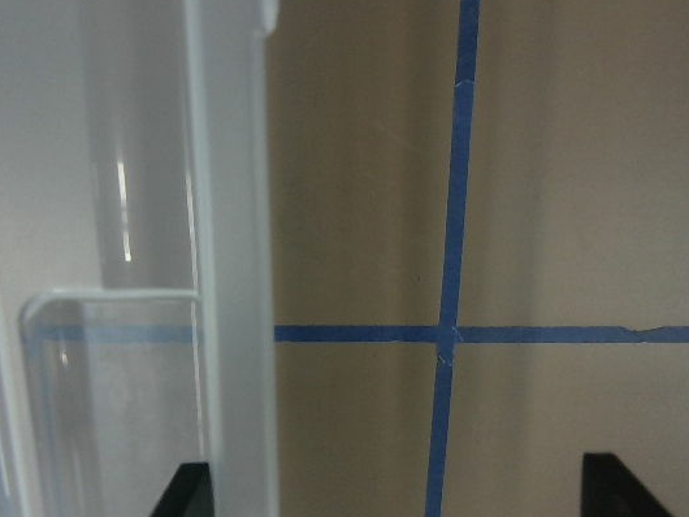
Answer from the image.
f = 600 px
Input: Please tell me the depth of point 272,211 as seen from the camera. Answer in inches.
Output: The camera is separated from point 272,211 by 12.4 inches.
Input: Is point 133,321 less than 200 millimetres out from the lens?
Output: Nope
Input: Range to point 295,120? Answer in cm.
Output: The distance from the camera to point 295,120 is 30.3 centimetres.
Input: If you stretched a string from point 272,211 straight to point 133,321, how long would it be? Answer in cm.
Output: The actual distance between point 272,211 and point 133,321 is close to 9.7 centimetres.
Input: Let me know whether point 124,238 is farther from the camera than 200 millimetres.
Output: Yep
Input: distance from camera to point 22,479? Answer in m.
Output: From the lens, point 22,479 is about 0.346 metres away.
